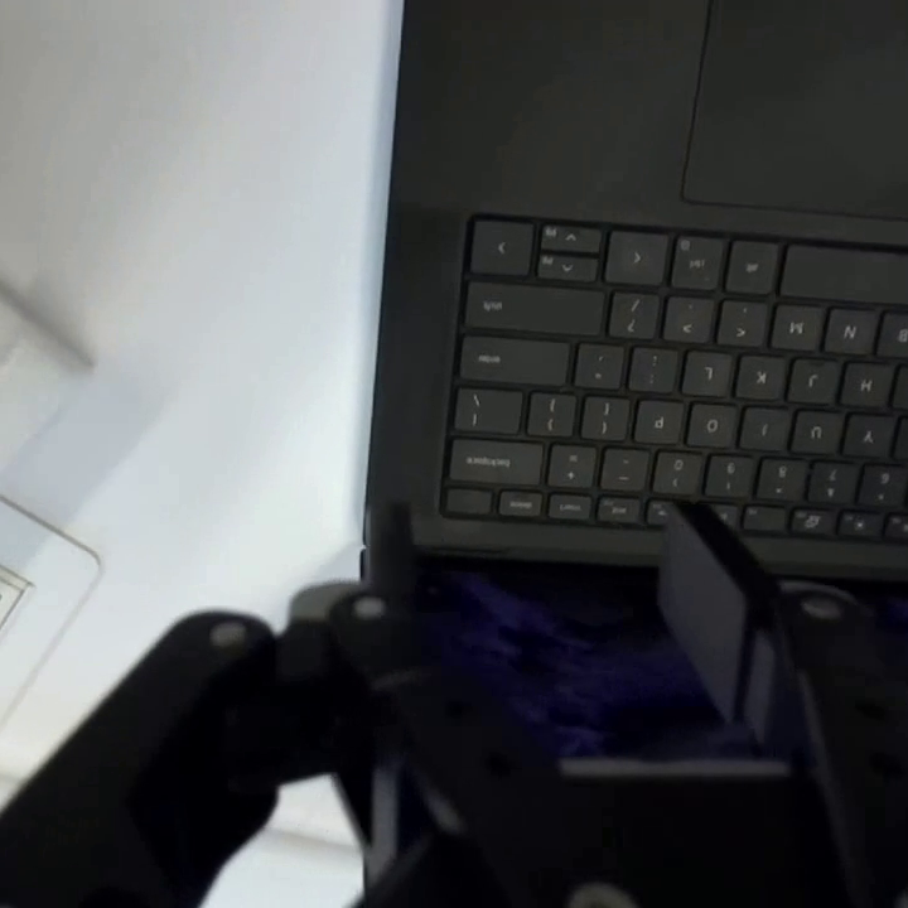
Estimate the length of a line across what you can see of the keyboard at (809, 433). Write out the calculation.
True size ≈ 10.4 cm
Edges: (803, 536), (821, 245)
Apparent size = √((821 - 803)² + (536 - 245)²) = 292 px
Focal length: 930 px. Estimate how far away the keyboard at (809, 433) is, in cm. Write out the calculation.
Depth = focal length · true size / apparent size = 930 · 10.4 / 292 = 33.1 cm
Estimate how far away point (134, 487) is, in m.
0.330
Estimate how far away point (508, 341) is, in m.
0.313
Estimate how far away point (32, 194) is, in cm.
30.1
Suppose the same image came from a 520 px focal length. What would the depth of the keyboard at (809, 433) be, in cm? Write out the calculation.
Depth = focal length · true size / apparent size = 520 · 10.4 / 292 = 18.5 cm
